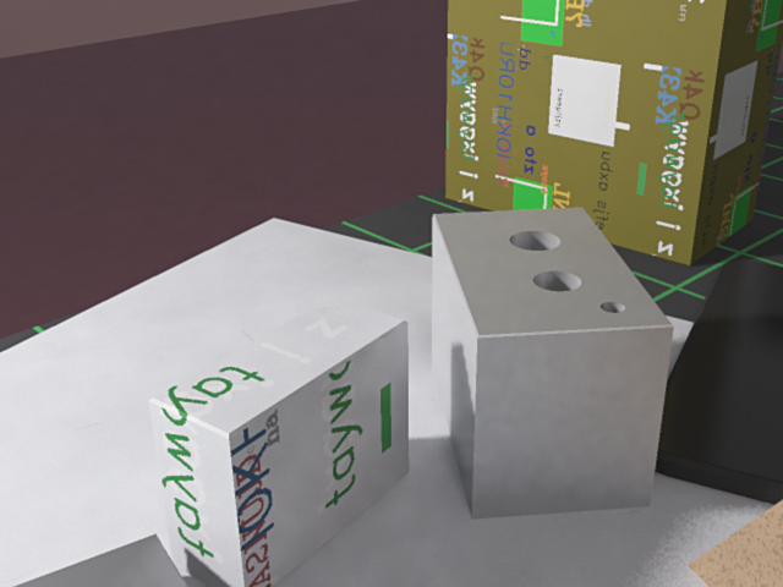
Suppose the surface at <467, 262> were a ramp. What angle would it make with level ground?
0°
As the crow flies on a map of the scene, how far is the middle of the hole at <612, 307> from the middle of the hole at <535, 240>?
5.0 cm
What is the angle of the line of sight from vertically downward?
64°
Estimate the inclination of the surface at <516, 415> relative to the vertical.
0°
